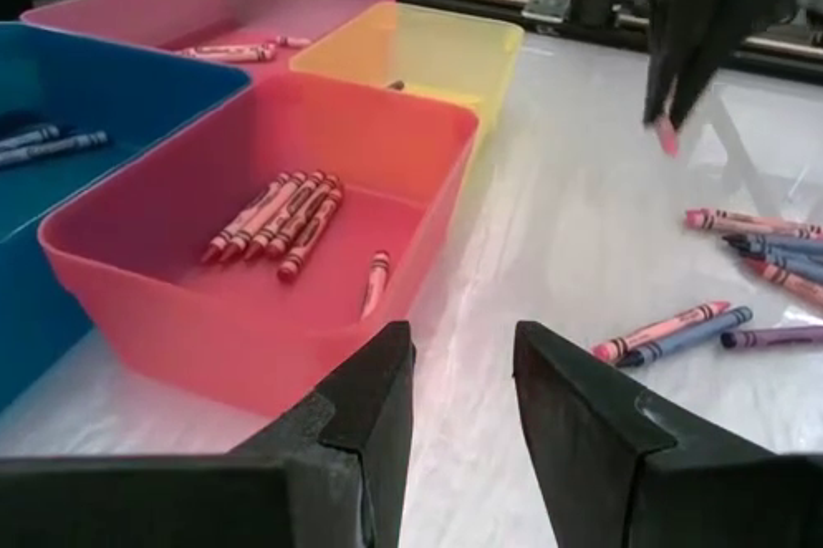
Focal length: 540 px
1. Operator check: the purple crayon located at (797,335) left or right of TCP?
right
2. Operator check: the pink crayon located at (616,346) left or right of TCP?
right
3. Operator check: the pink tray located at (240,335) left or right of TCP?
left
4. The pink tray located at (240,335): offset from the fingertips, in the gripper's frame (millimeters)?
66 millimetres left, 28 millimetres down, 57 millimetres forward
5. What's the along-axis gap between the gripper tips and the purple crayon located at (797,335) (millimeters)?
144 millimetres
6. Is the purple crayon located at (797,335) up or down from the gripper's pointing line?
down
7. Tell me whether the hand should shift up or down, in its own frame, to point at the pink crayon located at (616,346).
down
